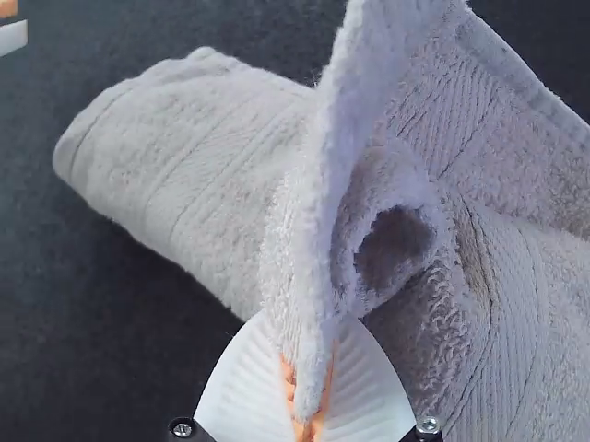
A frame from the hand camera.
In this picture, how far from the camera is the spot at pixel (53, 238) in inches? Number only. 11
In this picture, how far from the camera is the spot at pixel (126, 255) in inches? Number only. 10
In this picture, how far from the camera is the spot at pixel (136, 371) in inches? Number only. 9
In this picture, how far from the camera is the spot at pixel (33, 394) in inches? Number only. 10
In this picture, how far from the camera is the spot at pixel (41, 55) in inches? Number only. 14
In this picture, how far from the camera is the spot at pixel (113, 23) in inches? Number only. 13
